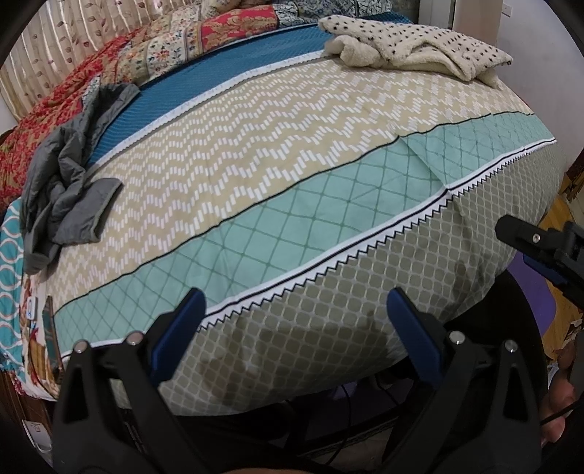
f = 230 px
Estimate how far from the lens the patterned bedspread at (292,145) is. Use mm. Reply in plain English. The z-distance from the camera to the patterned bedspread at (292,145) is 248mm.
How far away does pixel (220,335) sit from the point where this was shot? Use mm. Reply in plain English. The range from the camera to pixel (220,335) is 171mm.
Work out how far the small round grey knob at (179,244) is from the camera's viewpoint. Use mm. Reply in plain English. I'd need a view that shows the small round grey knob, and this one doesn't.
